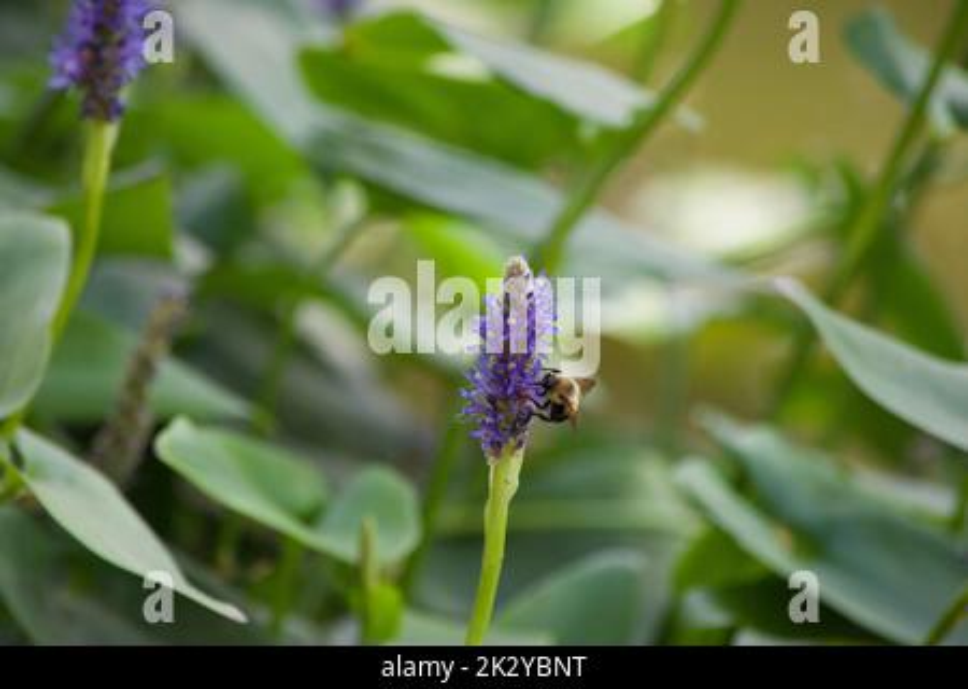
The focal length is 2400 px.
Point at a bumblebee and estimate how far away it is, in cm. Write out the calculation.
Location: (562, 397)
Opposite edges: (541, 418), (577, 377)
Size in pixels = √((577 − 541)² + (418 − 377)²) = 55 px
True size ≈ 1.5 cm
Depth = focal length × true size / size in pixels = 2400 × 1.5 / 55 = 65.5 cm
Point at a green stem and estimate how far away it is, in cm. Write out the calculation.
Location: (291, 326)
Opposite edges: (257, 429), (347, 222)
Size in pixels = √((347 − 257)² + (429 − 222)²) = 226 px
True size ≈ 8.9 cm
Depth = focal length × true size / size in pixels = 2400 × 8.9 / 226 = 94.5 cm
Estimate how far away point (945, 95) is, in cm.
89.1
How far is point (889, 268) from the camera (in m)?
1.065
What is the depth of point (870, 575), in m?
0.799
